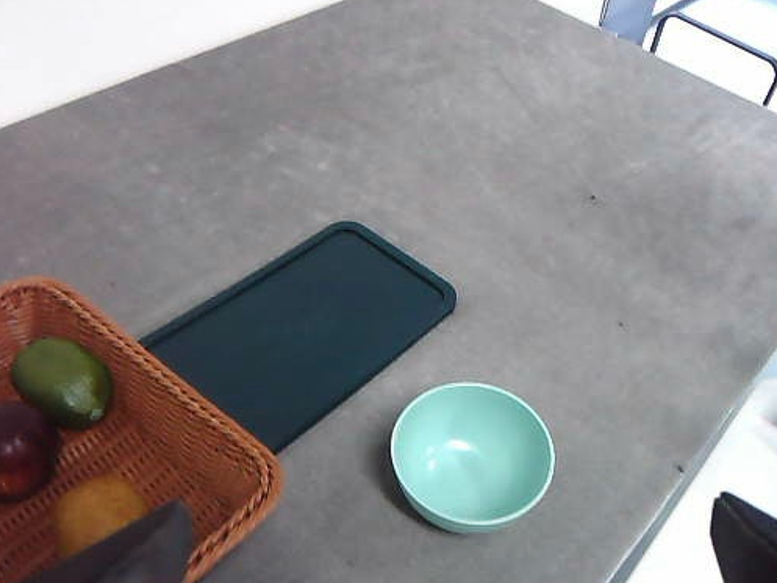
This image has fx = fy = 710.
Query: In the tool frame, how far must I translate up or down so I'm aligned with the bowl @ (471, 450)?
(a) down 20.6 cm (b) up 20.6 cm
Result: a
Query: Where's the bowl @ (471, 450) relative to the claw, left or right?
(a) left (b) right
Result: b
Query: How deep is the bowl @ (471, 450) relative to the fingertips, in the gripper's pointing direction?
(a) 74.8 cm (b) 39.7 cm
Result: b
